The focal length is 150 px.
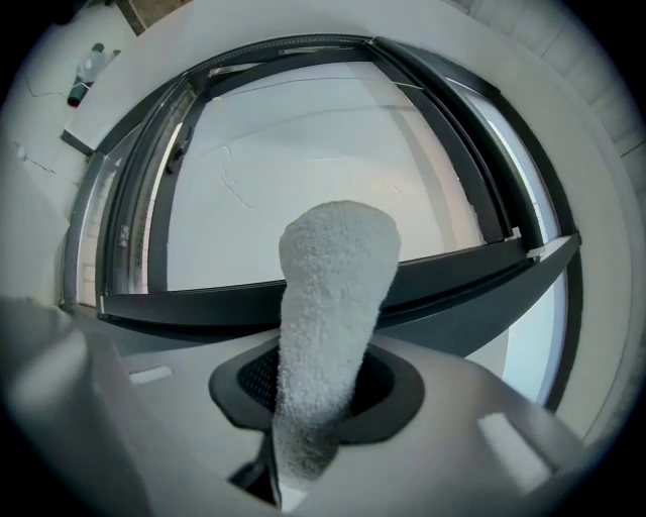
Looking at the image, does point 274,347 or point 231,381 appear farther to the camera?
point 274,347

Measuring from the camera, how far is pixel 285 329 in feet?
0.237

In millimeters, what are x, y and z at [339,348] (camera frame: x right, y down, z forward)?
(8, 44, 65)

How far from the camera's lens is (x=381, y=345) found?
0.073 metres

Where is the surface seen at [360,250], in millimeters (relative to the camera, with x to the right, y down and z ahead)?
(18, -2, 72)

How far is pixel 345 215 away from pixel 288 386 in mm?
91

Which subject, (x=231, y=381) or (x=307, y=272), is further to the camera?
(x=307, y=272)

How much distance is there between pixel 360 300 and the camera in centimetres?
7.1

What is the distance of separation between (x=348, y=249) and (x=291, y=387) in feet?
0.244

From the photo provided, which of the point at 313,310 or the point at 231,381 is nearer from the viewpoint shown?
the point at 231,381

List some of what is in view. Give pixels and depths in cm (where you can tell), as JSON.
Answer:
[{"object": "cloth", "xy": [328, 324], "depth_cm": 6.6}, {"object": "dark frame bar", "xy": [444, 272]}]

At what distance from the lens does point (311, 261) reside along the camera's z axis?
0.240 feet

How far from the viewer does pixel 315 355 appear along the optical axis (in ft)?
0.208

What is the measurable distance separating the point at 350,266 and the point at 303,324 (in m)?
0.036

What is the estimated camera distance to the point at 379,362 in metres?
0.063

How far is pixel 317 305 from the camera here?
2.70 inches

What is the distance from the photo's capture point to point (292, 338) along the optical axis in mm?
68

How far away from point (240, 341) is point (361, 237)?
84 mm
